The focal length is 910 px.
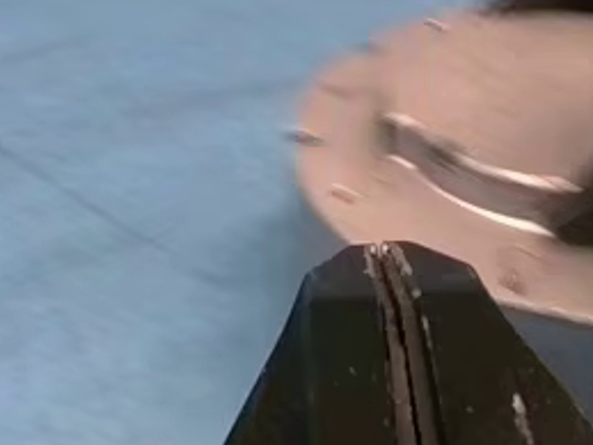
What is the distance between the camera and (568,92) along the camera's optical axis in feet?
0.476

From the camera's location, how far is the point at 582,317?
4.67 inches

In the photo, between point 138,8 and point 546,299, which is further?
point 138,8

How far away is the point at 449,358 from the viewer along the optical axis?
0.248 ft

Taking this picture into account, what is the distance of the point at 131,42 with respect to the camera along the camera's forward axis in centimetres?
25.8

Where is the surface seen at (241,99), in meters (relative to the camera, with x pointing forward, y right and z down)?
(0.232, -0.014, -0.032)

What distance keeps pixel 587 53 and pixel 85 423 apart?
0.106m

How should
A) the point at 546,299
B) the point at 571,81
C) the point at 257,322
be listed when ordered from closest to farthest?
the point at 546,299, the point at 571,81, the point at 257,322

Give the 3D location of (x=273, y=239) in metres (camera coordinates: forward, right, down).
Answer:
(0.189, -0.005, 0.003)

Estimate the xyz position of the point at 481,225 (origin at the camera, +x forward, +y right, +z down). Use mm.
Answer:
(132, 27, 0)

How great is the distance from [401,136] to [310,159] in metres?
0.015

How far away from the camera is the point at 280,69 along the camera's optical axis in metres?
0.244

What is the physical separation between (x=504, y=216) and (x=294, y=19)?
0.492 feet

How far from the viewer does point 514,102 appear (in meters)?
0.145

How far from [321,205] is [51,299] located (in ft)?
0.216

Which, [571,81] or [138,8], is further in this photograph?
[138,8]

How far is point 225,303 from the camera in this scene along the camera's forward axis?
0.175 metres

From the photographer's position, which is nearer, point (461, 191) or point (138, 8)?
point (461, 191)

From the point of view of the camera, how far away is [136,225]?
0.193m

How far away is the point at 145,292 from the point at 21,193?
0.046m

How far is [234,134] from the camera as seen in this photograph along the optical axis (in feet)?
0.722

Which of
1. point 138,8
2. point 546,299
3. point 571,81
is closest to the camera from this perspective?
point 546,299
